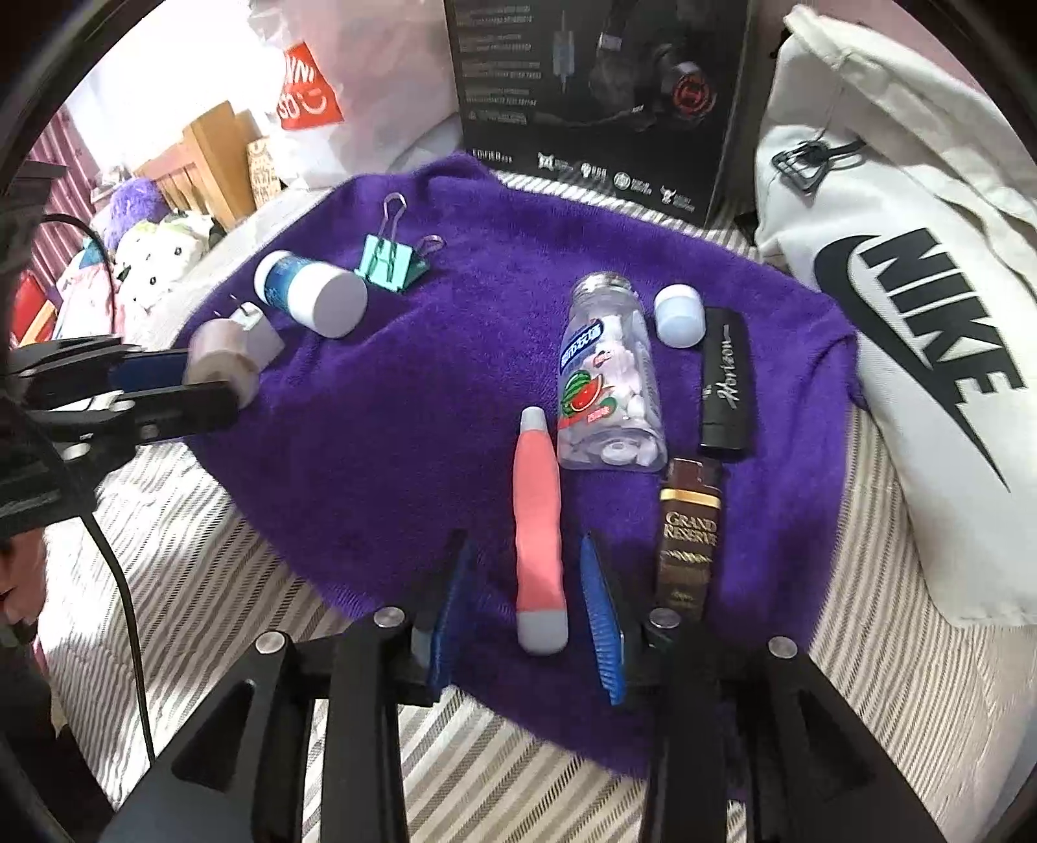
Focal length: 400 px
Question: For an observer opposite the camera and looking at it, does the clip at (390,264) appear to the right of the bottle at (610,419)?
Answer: yes

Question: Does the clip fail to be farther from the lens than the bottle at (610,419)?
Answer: no

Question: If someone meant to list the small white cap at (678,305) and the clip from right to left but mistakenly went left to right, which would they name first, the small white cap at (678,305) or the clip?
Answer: the clip

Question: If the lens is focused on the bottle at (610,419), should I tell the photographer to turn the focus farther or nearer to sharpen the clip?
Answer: farther

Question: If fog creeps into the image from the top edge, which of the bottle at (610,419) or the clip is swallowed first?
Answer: the clip

